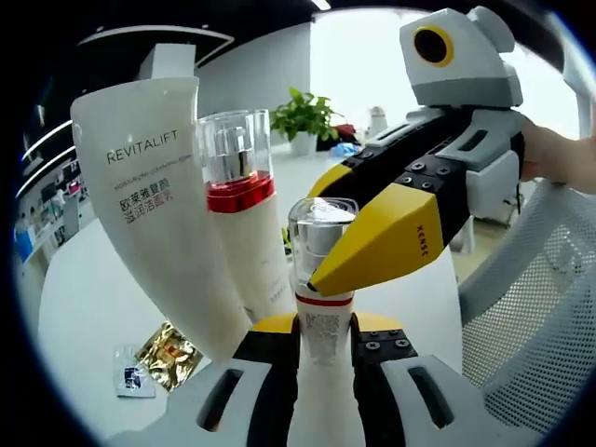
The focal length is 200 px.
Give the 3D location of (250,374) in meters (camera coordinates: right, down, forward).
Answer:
(-0.022, 0.049, 0.050)

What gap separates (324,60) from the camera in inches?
68.45

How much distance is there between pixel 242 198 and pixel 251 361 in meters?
0.071

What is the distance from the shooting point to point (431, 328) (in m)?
0.143

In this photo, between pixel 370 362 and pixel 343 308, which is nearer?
pixel 370 362

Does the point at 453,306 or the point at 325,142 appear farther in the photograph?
the point at 325,142

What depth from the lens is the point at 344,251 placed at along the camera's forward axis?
6.1 cm

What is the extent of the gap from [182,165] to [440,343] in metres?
0.216

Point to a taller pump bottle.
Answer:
(245,219)

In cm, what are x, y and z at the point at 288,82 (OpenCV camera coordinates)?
(-36.6, -185.0, 197.4)

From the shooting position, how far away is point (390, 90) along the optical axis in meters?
1.732

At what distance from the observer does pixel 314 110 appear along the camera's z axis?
0.860 m

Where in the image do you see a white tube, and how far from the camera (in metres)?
(158, 214), 0.054 metres

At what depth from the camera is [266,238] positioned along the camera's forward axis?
10.5cm

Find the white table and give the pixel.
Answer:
(83,298)

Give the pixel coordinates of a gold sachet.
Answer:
[168, 354]

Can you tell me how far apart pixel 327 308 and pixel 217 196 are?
2.93 inches

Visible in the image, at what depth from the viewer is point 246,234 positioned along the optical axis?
0.305 ft

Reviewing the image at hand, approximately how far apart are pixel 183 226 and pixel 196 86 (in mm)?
63

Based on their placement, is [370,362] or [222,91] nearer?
[370,362]

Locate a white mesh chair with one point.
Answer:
[531, 317]

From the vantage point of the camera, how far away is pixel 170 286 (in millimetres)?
61
